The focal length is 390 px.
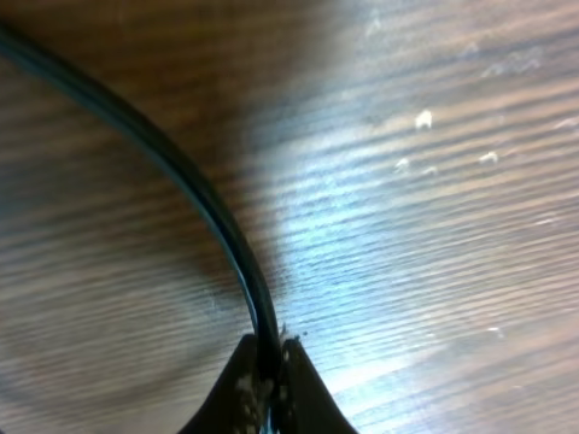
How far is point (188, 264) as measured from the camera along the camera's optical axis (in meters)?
0.09

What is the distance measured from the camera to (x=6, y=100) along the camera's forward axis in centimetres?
6.7

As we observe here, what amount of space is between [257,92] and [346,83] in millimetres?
17

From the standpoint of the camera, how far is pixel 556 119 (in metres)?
0.08

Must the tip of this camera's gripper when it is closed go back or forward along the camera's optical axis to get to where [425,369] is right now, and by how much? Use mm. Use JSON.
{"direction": "forward", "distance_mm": 33}

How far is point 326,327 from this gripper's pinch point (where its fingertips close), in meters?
0.02

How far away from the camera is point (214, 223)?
85mm

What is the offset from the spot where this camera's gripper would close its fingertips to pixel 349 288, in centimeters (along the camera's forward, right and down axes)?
(0.8, 2.0, -1.5)

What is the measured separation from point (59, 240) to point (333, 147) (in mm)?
62

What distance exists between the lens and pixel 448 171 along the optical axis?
8.8 centimetres

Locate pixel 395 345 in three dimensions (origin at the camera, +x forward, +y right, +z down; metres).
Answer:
(0.119, 0.032, 0.039)

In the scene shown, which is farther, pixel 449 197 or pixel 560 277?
pixel 560 277

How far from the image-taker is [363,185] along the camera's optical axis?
0.09 meters

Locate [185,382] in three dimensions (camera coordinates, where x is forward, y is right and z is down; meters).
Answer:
(0.116, -0.031, 0.050)

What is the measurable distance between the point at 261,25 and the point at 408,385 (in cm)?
11.9

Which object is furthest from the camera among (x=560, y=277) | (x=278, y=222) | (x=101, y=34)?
(x=560, y=277)

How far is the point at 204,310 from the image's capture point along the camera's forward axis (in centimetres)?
10.1

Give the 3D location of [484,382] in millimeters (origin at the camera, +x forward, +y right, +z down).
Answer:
(138, 68, 58)

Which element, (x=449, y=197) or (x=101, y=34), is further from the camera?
(x=449, y=197)

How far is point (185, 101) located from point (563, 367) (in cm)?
15.3

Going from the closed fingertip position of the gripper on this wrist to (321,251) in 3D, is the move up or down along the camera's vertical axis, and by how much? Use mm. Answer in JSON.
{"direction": "up", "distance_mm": 26}

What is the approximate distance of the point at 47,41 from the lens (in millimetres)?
63

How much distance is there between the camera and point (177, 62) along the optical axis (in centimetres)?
6.8

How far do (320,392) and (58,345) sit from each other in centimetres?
7.5

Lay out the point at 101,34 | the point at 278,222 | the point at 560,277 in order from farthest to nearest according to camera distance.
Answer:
the point at 560,277 → the point at 278,222 → the point at 101,34

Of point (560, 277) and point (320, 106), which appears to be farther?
point (560, 277)

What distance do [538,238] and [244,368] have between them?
8.2 centimetres
